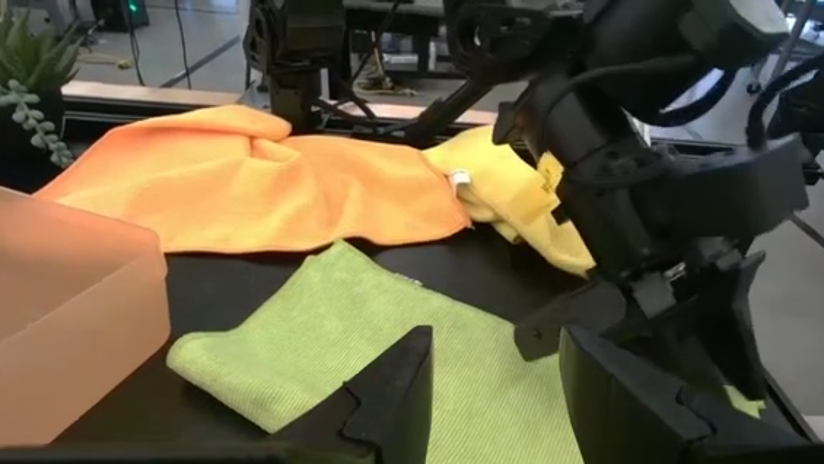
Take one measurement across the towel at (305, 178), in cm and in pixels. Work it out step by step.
True size ≈ 32.3 cm
Opposite edges: (57, 178), (444, 178)
Apparent size = 444 − 57 = 387 px
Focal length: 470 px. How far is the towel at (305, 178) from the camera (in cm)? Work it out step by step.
Depth = focal length × true size ÷ apparent size = 470 × 32.3 ÷ 387 = 39.2 cm
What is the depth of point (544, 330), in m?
0.214
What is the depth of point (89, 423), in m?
0.237
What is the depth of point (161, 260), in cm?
26.1
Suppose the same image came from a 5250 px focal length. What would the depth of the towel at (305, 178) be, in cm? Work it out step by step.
Depth = focal length × true size ÷ apparent size = 5250 × 32.3 ÷ 387 = 438.2 cm
